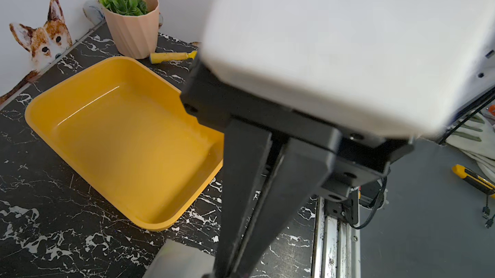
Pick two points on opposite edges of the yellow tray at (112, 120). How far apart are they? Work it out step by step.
Physical size ≈ 34.3 cm
Opposite edges: (70, 77), (197, 196)
Size in the image = √((197 - 70)² + (196 - 77)²) = 174 px
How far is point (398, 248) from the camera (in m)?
0.478
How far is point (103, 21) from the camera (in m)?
0.698
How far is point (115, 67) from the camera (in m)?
0.524
